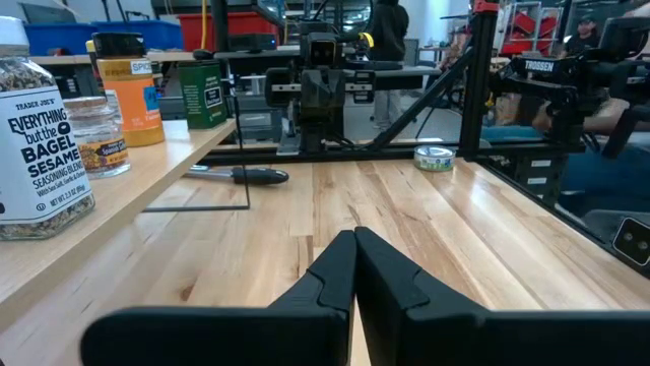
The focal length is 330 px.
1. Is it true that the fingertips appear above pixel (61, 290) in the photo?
yes
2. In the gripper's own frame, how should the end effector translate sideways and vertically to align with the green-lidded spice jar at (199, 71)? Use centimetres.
16.3 centimetres to the left and 5.1 centimetres up
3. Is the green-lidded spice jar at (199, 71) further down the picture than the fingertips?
no
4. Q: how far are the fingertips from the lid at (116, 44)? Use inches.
13.2 inches
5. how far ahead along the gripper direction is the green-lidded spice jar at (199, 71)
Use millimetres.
314 millimetres
